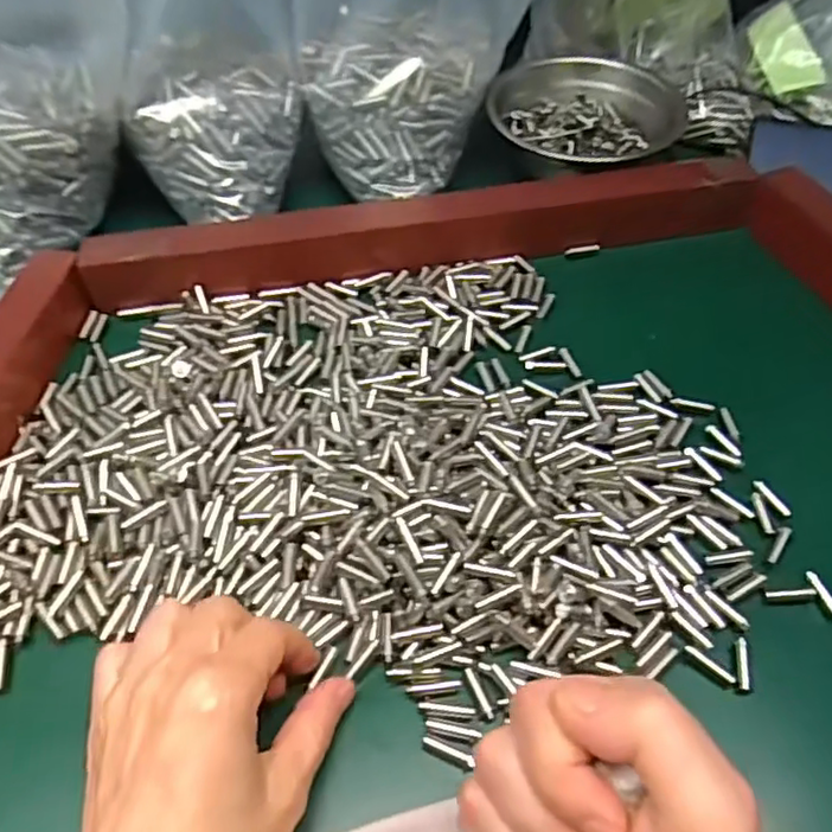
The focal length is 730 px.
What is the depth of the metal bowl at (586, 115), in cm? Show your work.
Endpoints: (490, 122), (685, 100)
Actual size ~ 13.6 cm
Apparent size = sqrt((685 - 490)**2 + (122 - 100)**2) = 196 px
Distance = focal length * actual size / apparent size = 730 * 13.6 / 196 = 50.7 cm
